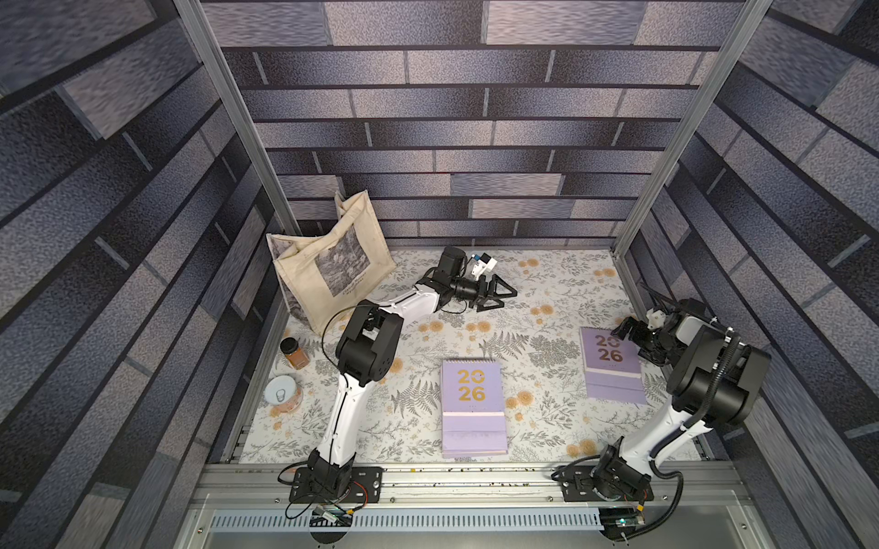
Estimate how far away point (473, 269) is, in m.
0.91
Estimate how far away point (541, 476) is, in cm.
79.4
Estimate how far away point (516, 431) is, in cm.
83.5
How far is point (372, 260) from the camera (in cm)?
108.6
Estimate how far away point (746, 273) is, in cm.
74.0
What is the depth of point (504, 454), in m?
0.79
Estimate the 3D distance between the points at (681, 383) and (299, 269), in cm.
83.6
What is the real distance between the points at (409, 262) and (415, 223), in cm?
14.3
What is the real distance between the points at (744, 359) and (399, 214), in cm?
96.7
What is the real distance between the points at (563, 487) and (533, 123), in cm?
92.8
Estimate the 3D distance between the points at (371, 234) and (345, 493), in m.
0.70
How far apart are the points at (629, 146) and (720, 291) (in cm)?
47.0
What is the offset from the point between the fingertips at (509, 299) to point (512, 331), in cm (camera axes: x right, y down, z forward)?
3.0, 10.4, 11.2
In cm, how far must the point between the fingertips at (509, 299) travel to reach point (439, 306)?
21.0
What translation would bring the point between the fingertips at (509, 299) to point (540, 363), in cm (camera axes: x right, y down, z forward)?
10.0, 18.5, 4.9
